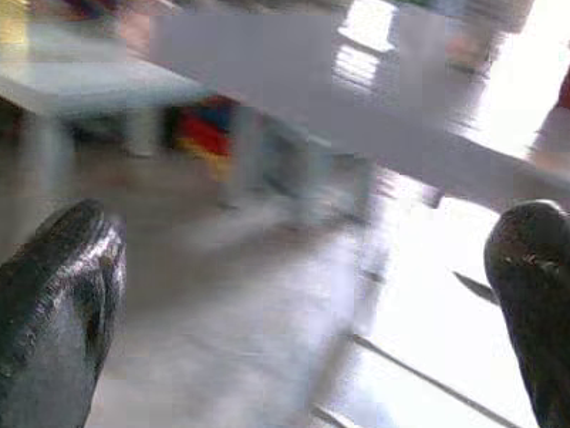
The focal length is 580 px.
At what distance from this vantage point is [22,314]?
0.215 ft

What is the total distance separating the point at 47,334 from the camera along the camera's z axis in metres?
0.067

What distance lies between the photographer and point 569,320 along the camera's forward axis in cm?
7.7

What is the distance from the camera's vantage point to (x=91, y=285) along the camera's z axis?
79 millimetres

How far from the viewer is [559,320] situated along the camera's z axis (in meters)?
0.079

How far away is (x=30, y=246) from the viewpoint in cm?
7.8

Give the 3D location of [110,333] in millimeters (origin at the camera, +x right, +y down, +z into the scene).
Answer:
(-27, 19, 88)

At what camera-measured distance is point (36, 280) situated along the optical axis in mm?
70

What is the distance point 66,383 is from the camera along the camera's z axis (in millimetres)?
72

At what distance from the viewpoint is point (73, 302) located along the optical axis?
7.4 centimetres

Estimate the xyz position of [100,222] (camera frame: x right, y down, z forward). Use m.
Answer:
(-0.029, 0.001, 0.089)
